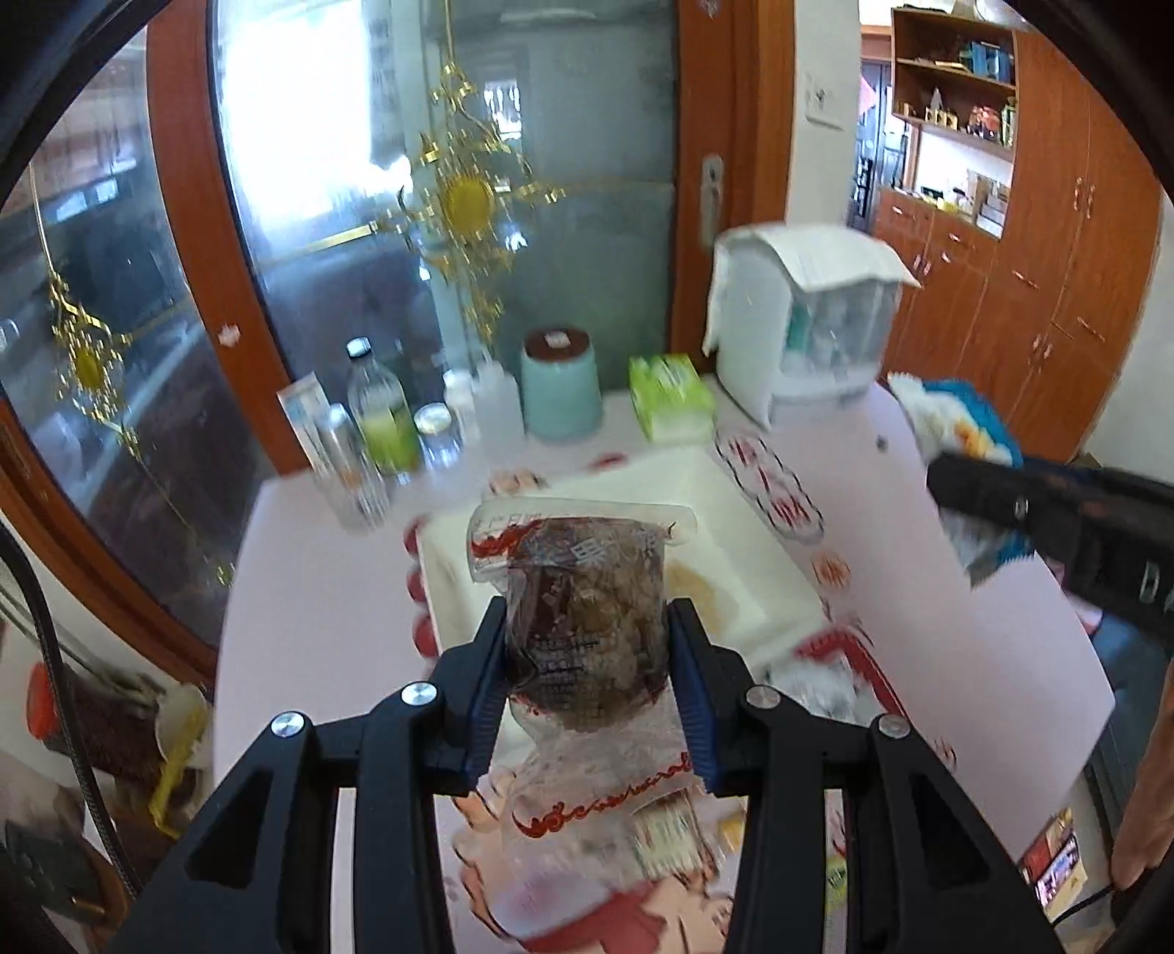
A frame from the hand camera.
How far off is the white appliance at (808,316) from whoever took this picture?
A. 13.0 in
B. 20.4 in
B
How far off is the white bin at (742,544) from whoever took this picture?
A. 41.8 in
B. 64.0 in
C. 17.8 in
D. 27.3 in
C
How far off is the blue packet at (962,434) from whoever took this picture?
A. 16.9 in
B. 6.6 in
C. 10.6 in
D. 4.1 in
D
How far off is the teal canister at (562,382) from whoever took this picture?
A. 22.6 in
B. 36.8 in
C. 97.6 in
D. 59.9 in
A
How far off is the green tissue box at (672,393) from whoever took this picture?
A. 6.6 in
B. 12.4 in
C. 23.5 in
C
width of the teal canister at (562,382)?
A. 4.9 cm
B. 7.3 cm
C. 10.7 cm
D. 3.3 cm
C
